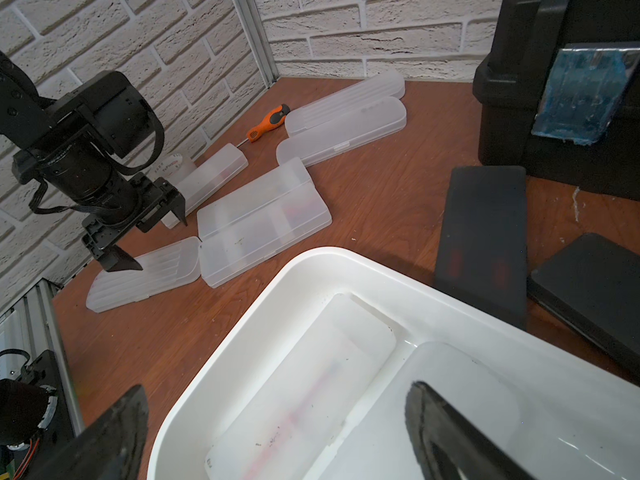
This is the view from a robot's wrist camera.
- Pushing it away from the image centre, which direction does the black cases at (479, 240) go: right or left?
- right
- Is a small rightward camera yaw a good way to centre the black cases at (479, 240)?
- yes
